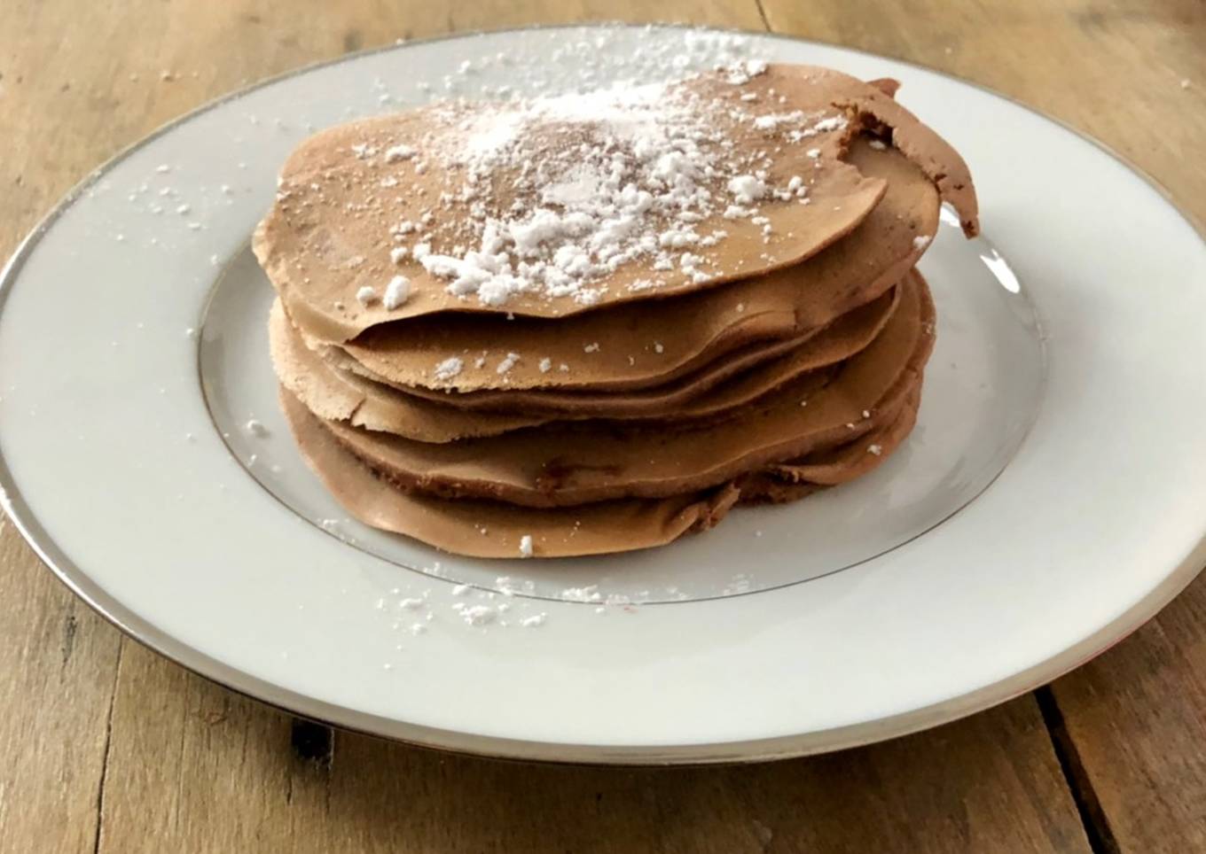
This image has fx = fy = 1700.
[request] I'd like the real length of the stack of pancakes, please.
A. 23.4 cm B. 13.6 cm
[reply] B
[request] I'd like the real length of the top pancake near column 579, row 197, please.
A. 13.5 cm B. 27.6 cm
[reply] A
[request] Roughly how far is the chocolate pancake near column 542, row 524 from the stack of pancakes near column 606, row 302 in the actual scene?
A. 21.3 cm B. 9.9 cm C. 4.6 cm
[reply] C
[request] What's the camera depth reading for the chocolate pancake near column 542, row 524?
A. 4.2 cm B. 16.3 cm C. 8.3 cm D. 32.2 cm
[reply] D
